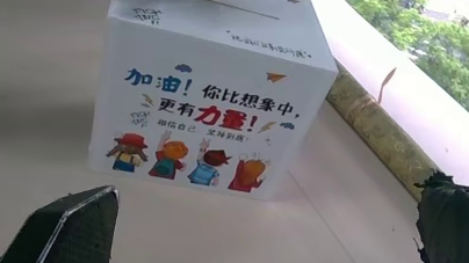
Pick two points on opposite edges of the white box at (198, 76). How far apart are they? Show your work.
Real size ≈ 17.1 cm
Endpoints: (103, 59), (322, 99)
Size in the image = sqrt((322 - 103)^2 + (99 - 59)^2) = 223 px
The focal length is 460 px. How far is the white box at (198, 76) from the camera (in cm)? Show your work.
Distance = focal length * real size / size in the image = 460 * 17.1 / 223 = 35.3 cm
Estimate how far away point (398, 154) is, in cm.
48.8
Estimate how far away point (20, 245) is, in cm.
7.1
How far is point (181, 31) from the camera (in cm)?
32.6
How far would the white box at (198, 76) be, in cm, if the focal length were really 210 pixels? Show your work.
Distance = focal length * real size / size in the image = 210 * 17.1 / 223 = 16.1 cm
